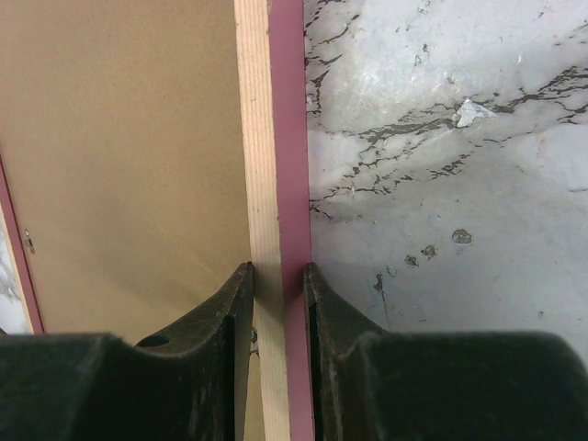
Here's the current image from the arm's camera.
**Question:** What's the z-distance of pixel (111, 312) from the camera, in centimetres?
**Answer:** Measured from the camera, pixel (111, 312) is 26.0 cm away.

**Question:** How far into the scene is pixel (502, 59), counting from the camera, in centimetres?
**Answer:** Pixel (502, 59) has a depth from the camera of 9.7 cm.

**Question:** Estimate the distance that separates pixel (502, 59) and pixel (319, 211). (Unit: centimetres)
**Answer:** Measured in 3D, the distance from pixel (502, 59) to pixel (319, 211) is 7.7 cm.

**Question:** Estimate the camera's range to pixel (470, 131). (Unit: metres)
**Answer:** The distance between the lens and pixel (470, 131) is 0.106 m.

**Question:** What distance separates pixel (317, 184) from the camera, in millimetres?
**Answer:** The depth of pixel (317, 184) is 141 mm.

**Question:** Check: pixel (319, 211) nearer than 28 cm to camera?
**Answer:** yep

